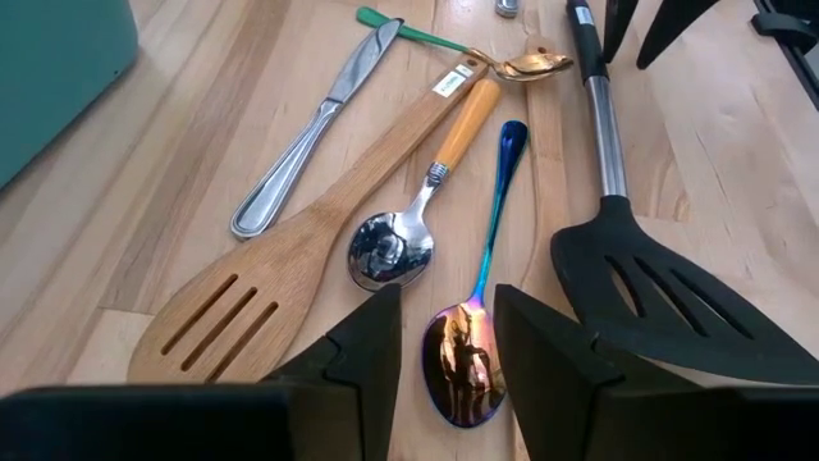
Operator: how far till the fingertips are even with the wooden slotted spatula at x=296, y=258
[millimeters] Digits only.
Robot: 90
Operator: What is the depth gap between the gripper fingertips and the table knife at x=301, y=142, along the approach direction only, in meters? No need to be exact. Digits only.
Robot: 0.16
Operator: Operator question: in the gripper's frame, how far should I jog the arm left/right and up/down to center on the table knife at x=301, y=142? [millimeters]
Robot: left 78, then up 22
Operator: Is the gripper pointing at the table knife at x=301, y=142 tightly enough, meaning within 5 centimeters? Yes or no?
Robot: no
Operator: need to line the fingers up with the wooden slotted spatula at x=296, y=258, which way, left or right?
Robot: left
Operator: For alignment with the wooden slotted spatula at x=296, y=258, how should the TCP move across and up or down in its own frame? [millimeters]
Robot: left 68, then down 25
